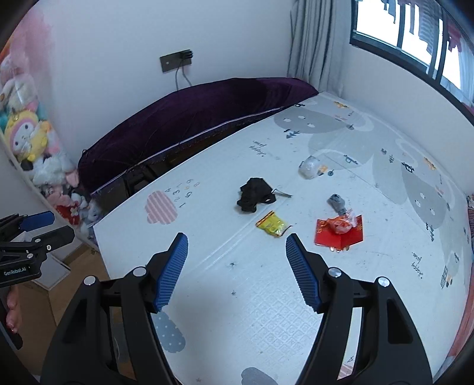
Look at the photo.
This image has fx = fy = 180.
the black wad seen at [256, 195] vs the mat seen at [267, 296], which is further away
The black wad
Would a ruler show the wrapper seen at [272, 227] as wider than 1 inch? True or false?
True
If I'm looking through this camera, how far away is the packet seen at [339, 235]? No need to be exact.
18 inches
